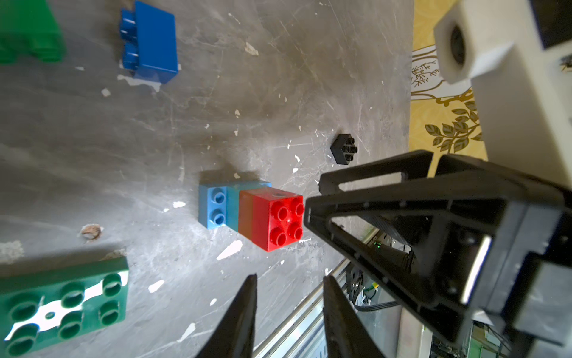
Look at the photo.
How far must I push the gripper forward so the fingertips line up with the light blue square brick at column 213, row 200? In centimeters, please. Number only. 6.9
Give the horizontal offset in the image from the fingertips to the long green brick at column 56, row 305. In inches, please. left: 4.7
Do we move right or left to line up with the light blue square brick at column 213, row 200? left
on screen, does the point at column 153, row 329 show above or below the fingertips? below
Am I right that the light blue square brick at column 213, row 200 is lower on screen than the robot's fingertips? no
